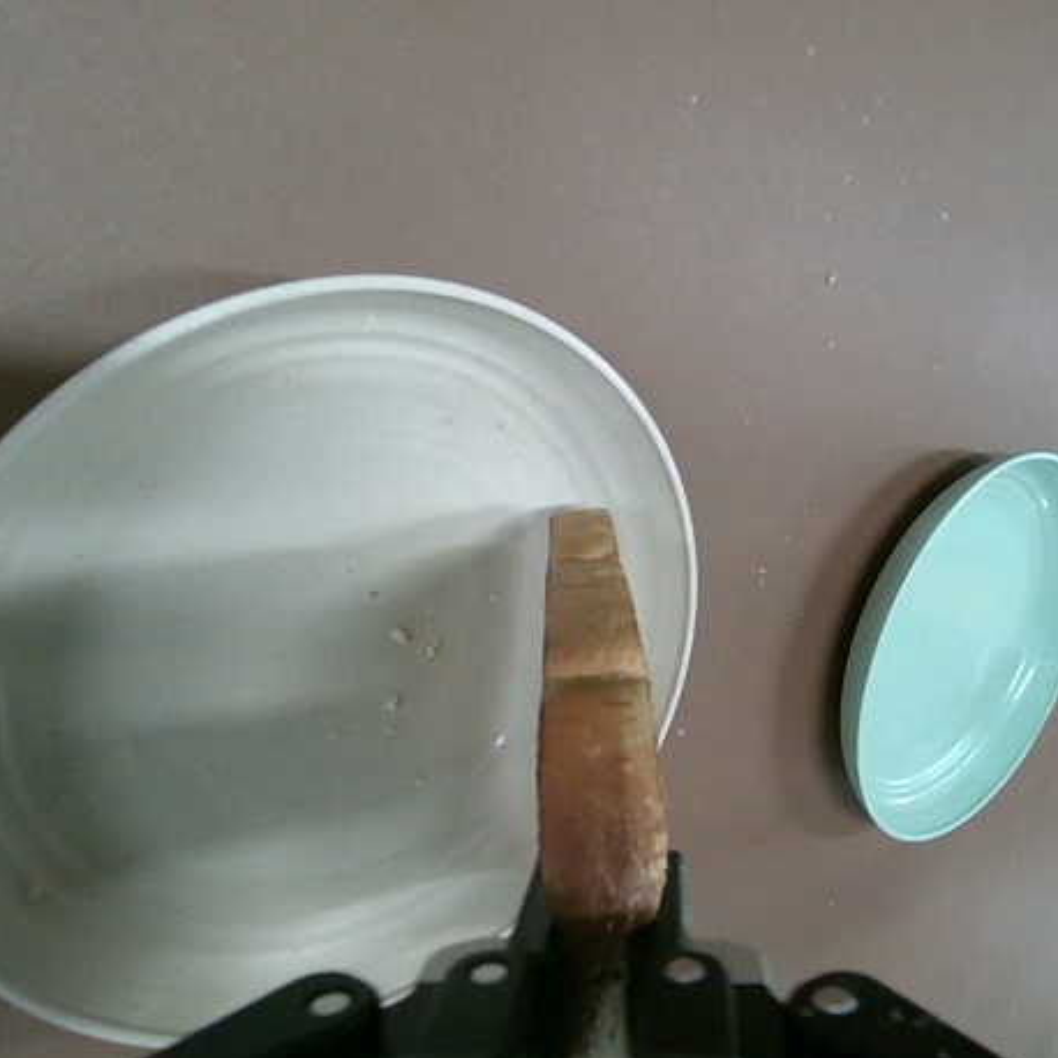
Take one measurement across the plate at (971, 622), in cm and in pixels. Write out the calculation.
Physical span ≈ 19.8 cm
Opposite edges: (884, 830), (1045, 454)
Span in pixels = √((1045 − 884)² + (830 − 454)²) = 409 px
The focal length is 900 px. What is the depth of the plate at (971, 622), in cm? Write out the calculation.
Depth = focal length × physical span / span in pixels = 900 × 19.8 / 409 = 43.6 cm
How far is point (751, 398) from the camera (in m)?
0.319
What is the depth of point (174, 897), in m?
0.223
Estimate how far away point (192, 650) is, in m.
0.210
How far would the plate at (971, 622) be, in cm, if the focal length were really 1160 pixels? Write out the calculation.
Depth = focal length × physical span / span in pixels = 1160 × 19.8 / 409 = 56.2 cm
